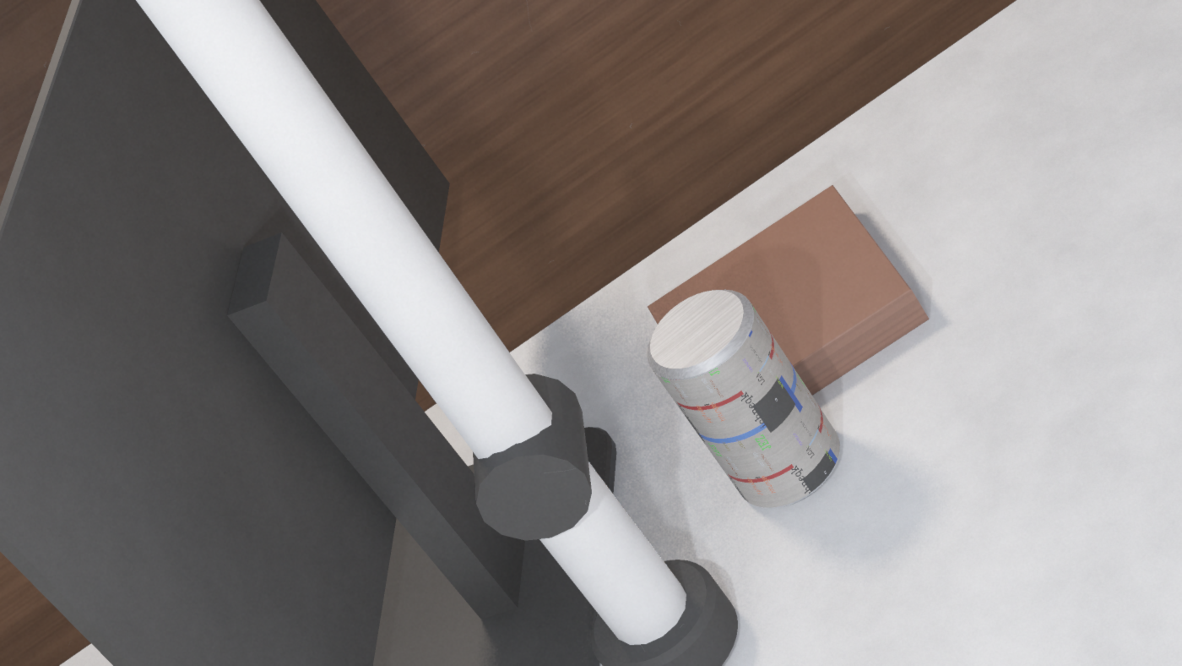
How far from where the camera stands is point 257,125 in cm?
121.6

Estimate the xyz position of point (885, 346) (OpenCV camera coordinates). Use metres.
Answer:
(0.174, 0.008, 1.570)

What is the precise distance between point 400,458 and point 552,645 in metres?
0.143

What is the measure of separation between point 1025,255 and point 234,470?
19.53 inches

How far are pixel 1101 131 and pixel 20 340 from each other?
69.8 centimetres

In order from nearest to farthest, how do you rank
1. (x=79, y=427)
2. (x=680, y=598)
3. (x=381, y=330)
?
(x=79, y=427), (x=680, y=598), (x=381, y=330)

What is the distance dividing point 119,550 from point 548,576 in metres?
0.372

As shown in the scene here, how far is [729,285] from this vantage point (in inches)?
64.61

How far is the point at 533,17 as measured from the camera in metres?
1.866

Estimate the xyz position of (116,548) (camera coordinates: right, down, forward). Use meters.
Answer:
(-0.224, 0.102, 1.251)

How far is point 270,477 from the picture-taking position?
55.18 inches

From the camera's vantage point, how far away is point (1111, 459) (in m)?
1.419

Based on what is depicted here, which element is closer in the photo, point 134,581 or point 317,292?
point 134,581

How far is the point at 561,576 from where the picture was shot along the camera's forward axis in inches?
61.38

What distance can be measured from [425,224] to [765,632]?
377 millimetres

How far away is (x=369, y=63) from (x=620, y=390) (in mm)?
331

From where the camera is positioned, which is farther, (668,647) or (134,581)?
(668,647)

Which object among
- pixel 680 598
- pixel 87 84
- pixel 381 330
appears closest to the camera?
pixel 87 84

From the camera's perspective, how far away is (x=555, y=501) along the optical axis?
1.363m

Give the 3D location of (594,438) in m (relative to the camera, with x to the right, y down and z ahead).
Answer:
(0.002, 0.065, 1.632)

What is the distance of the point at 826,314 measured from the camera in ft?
5.169

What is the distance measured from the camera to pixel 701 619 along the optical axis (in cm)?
144.0
